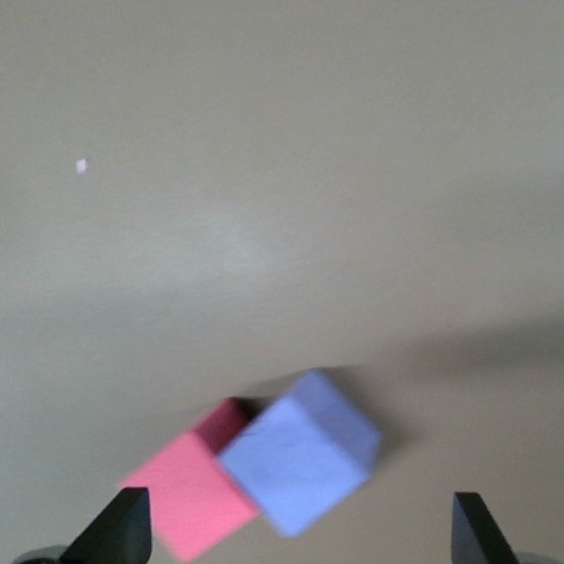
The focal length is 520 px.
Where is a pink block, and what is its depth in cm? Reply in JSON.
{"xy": [199, 507], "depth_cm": 28.8}
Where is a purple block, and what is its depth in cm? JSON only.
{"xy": [308, 450], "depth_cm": 27.0}
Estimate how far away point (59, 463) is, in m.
0.37
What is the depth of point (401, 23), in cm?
28.0
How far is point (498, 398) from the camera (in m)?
0.31
